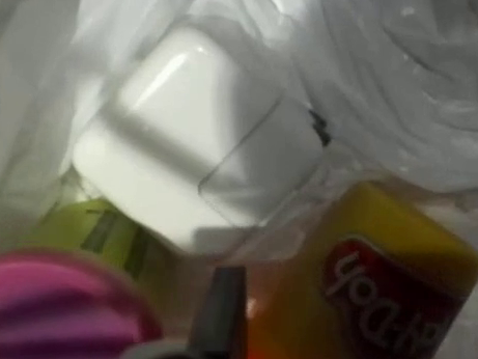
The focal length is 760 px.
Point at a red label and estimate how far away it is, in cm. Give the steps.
Position in the image: (395, 310)
Edge pixels: (321, 276), (436, 349)
Span in the image = √((436 - 321)² + (349 - 276)²) = 136 px
Actual span ≈ 3.1 cm
Depth = focal length · actual span / span in the image = 760 · 3.1 / 136 = 17.3 cm
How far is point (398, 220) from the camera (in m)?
0.17
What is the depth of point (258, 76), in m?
0.17
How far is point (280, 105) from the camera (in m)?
0.17
